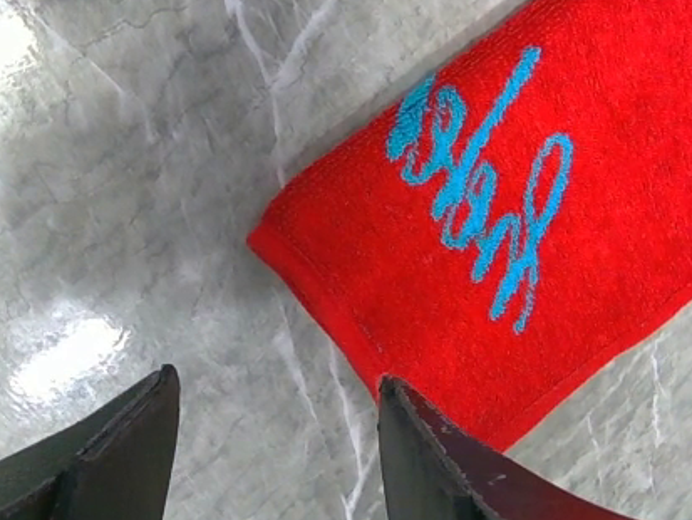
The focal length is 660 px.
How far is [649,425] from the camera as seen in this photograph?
0.883 feet

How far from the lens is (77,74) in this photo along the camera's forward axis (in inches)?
6.31

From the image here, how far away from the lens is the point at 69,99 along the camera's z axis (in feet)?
0.529

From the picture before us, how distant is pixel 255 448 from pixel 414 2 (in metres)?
0.142

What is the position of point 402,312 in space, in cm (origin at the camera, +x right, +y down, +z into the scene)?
(1.7, 1.7, 20.4)

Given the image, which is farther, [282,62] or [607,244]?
[607,244]

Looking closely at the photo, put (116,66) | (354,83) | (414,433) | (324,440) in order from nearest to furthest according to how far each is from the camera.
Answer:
(414,433)
(116,66)
(354,83)
(324,440)

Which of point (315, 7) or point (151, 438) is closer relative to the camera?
point (151, 438)

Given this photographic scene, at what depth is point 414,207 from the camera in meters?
0.196

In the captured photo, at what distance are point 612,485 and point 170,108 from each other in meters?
0.231

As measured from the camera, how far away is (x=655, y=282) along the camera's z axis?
9.29 inches

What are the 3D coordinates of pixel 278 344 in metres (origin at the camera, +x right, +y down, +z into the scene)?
(-0.021, 0.026, 0.201)

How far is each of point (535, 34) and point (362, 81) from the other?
51 mm

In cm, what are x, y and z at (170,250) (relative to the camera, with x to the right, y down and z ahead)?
(-4.9, -0.3, 18.1)

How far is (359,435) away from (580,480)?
4.15 inches

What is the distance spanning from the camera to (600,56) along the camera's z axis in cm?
20.0

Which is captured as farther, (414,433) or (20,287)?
(20,287)

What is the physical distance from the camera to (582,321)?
230 mm

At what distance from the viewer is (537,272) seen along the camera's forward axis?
21.8 centimetres

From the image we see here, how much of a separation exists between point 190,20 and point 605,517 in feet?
0.475

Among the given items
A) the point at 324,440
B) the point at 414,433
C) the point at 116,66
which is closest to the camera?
the point at 414,433

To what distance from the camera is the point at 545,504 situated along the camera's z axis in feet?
0.256

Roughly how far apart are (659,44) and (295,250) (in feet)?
0.412
